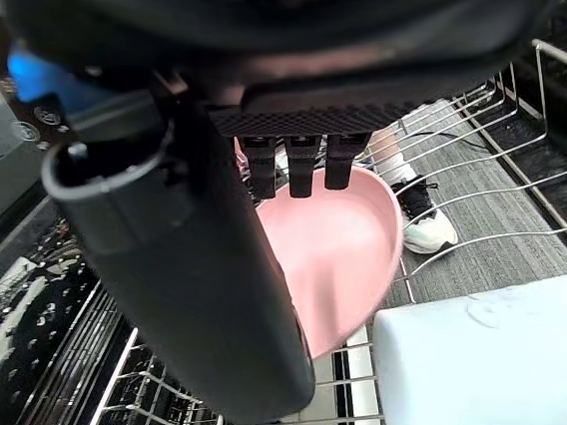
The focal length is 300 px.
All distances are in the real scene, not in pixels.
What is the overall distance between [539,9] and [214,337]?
8.1 cm

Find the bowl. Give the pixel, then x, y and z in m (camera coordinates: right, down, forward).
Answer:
(341, 247), at (0.049, 0.030, 0.251)

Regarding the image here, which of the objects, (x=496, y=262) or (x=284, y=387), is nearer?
(x=284, y=387)

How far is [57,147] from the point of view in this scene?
1.98 inches

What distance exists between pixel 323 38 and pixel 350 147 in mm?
89

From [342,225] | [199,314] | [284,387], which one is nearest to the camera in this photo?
[199,314]

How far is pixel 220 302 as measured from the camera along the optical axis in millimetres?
64

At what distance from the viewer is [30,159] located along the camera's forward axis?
215 millimetres

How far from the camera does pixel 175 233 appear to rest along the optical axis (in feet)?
0.18

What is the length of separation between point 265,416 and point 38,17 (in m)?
0.11

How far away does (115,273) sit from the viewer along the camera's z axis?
0.06m

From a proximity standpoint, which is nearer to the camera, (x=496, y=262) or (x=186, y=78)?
(x=186, y=78)

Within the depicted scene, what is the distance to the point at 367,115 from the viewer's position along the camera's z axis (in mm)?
69

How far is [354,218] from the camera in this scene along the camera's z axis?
10.27 inches

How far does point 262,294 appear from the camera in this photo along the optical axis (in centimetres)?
7.2

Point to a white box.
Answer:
(486,367)

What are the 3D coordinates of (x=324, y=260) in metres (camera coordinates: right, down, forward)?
(0.034, 0.041, 0.251)

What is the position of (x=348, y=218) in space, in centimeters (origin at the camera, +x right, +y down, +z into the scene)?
(5.7, 0.6, 26.5)

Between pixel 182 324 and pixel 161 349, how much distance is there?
12 millimetres
